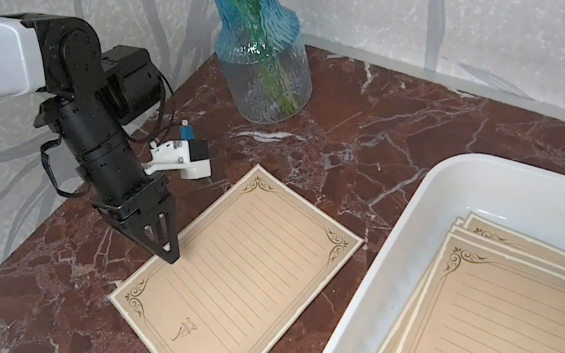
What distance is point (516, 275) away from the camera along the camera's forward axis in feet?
1.452

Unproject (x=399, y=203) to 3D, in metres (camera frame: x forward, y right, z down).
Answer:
(0.528, 0.139, 0.031)

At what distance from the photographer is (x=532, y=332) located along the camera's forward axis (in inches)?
16.11

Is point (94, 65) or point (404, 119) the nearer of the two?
point (94, 65)

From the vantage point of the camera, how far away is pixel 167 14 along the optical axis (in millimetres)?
756

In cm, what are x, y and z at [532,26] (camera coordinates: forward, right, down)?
(54.1, 29.4, -16.4)

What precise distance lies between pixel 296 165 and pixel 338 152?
0.058 meters

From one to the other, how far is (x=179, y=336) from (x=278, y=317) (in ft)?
0.391

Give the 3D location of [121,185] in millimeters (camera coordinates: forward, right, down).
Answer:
(448, -173, 10)

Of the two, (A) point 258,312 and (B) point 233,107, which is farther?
(B) point 233,107

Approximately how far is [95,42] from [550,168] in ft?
1.659

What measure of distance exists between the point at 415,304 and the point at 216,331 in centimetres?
21.9

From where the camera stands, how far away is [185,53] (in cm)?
81.7

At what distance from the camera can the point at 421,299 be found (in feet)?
1.466

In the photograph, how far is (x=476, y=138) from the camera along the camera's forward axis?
21.96 inches

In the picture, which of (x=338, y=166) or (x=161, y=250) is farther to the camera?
(x=338, y=166)

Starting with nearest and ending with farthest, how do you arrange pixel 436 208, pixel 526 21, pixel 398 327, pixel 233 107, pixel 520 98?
pixel 398 327
pixel 436 208
pixel 526 21
pixel 520 98
pixel 233 107

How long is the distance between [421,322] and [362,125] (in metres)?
0.273

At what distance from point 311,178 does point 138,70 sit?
9.89 inches

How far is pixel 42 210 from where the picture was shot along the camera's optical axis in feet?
2.303

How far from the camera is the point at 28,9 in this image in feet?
1.917

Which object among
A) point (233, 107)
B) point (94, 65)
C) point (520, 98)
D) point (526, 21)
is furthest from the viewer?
point (233, 107)

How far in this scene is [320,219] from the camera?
21.20 inches
